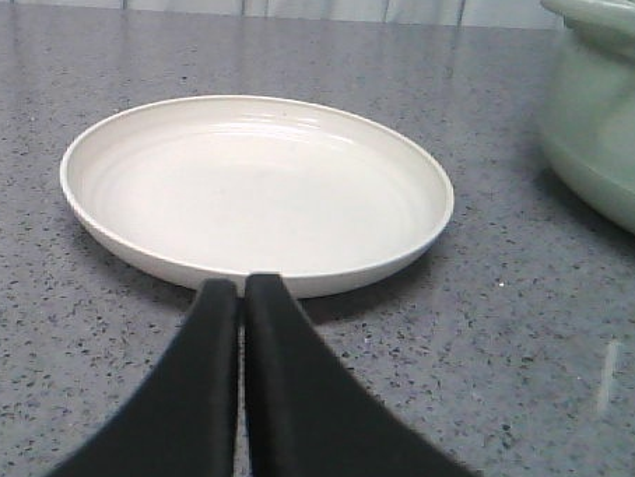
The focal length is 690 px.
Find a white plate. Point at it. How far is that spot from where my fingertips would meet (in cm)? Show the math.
Where the fingertips would meet: at (238, 321), depth ≈ 12.0 cm
White plate: at (258, 190), depth ≈ 37.6 cm
Forward = object depth - fingertip depth = 37.6 - 12.0 = 25.6 cm
Right of the fingertips ≈ 1.1 cm
Down from the fingertips ≈ -0.7 cm
Total distance = sqrt(forward^2 + right^2 + down^2) = sqrt(25.6^2 + 1.1^2 + (-0.7)^2) = 25.6 cm
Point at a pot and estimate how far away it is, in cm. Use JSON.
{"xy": [632, 94], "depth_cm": 32.7}
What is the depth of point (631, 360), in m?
0.279
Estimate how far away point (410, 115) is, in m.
0.513
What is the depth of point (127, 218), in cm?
34.3
